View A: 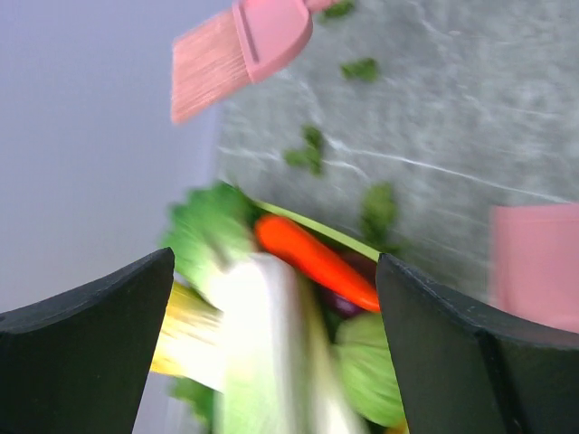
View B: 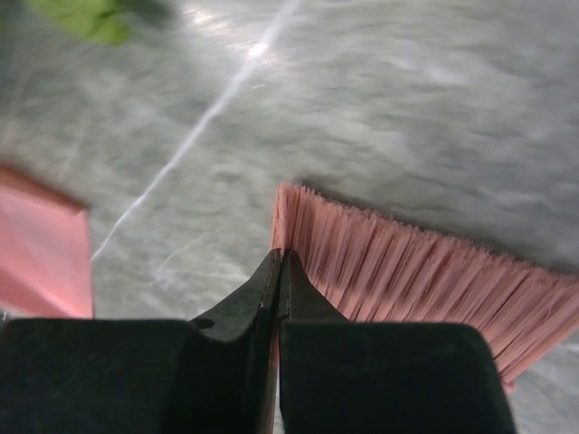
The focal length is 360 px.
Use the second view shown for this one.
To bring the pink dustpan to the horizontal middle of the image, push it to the right.
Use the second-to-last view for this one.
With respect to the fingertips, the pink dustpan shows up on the right side of the frame.
